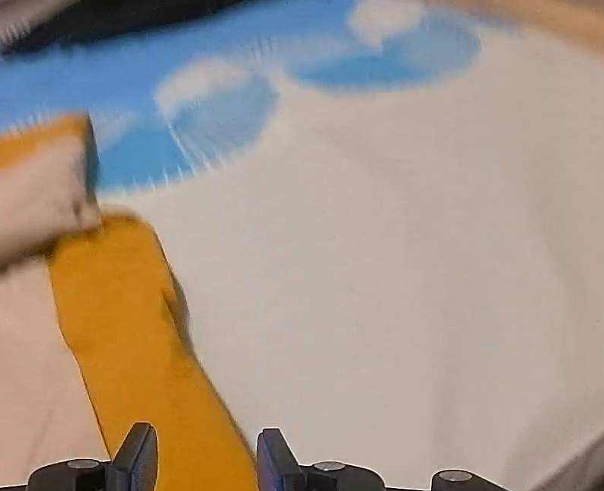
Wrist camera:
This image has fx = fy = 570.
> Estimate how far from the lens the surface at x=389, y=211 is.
Approx. 43.6 cm
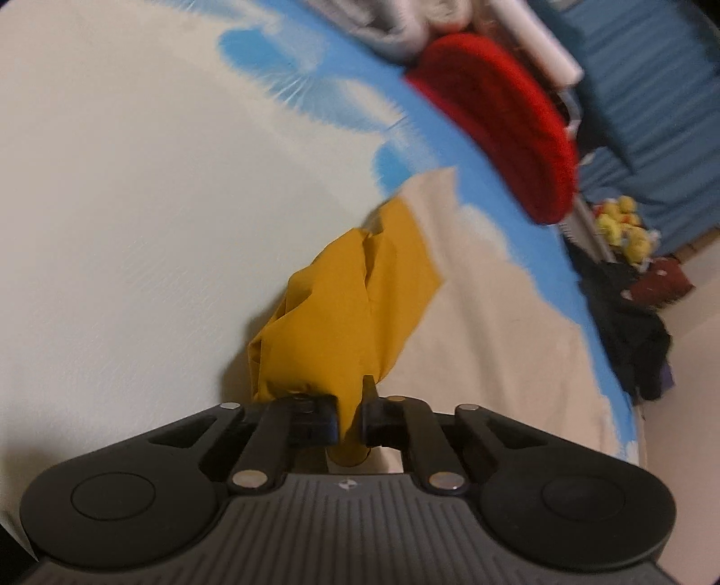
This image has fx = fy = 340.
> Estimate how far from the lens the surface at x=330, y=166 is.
Approx. 34.4 cm
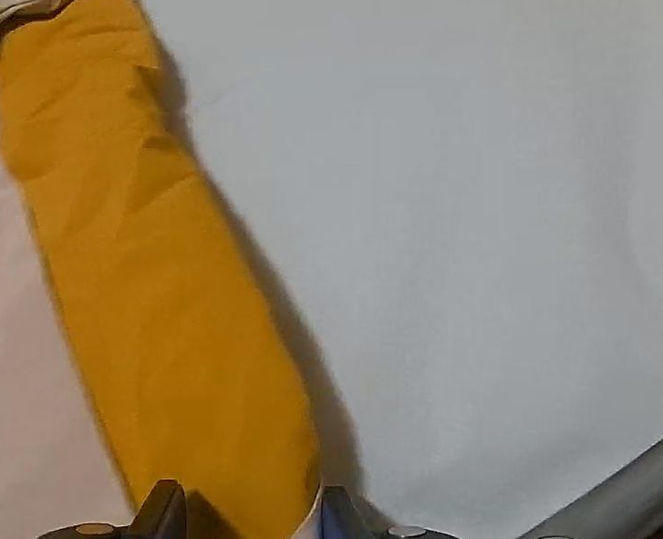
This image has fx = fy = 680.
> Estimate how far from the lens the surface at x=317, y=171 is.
Approx. 24.0 cm
